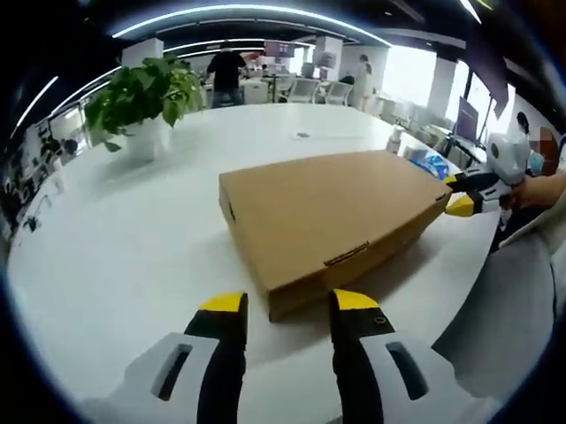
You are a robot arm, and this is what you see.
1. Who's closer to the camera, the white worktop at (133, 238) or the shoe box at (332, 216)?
The closer one is the shoe box.
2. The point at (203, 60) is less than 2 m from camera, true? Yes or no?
no
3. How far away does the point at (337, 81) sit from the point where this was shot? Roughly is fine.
I'd estimate 2.6 m.
